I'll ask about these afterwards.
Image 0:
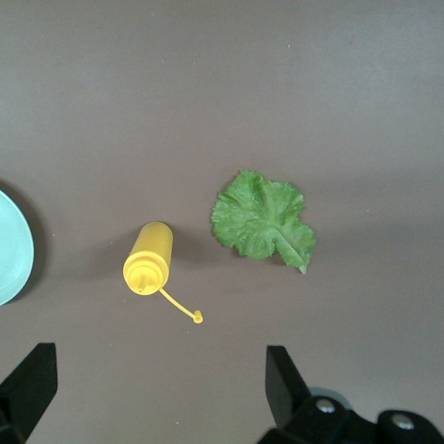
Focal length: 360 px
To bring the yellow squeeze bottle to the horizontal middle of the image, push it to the right.
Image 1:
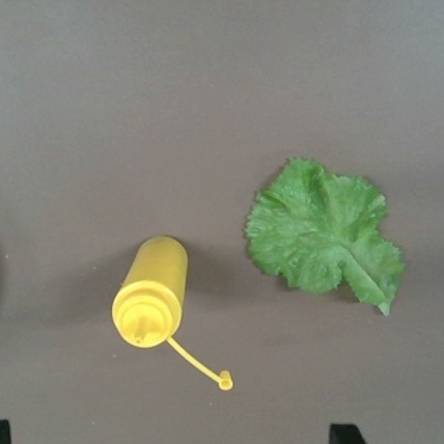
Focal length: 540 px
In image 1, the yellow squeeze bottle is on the left.
